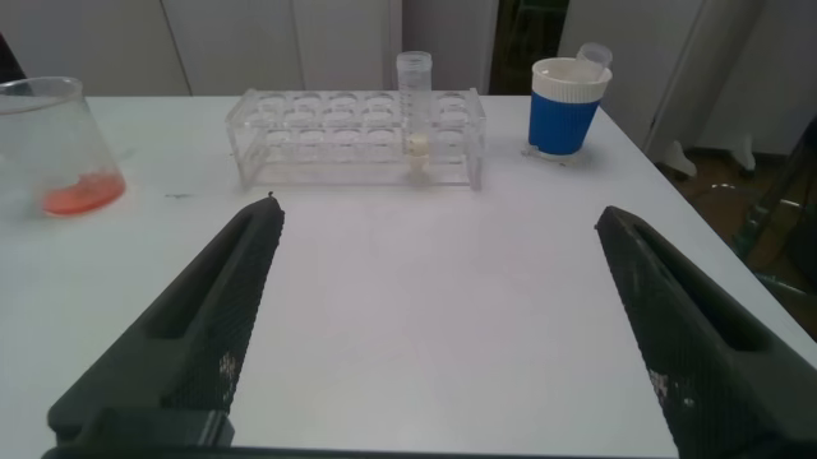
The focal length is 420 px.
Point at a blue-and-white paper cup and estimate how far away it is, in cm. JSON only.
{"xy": [566, 100], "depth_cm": 40.8}
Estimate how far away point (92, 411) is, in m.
0.063
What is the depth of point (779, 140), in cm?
175.5
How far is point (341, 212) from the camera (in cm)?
38.3
